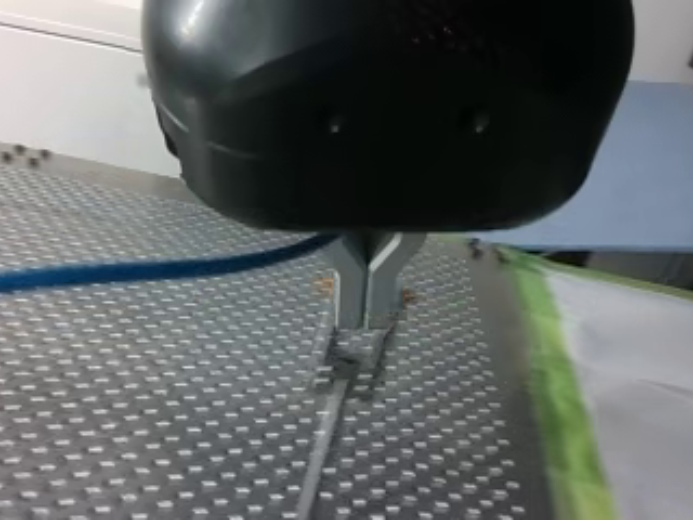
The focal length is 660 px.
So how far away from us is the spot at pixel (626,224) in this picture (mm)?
805 millimetres.
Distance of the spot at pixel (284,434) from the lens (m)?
I'd say 0.425 metres.
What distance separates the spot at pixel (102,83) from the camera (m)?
I'd say 1.171 metres.
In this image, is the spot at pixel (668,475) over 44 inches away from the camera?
Nope
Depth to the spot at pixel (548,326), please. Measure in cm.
Approximately 62.9 centimetres.
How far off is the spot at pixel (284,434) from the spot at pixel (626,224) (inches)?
roughly 21.9 inches
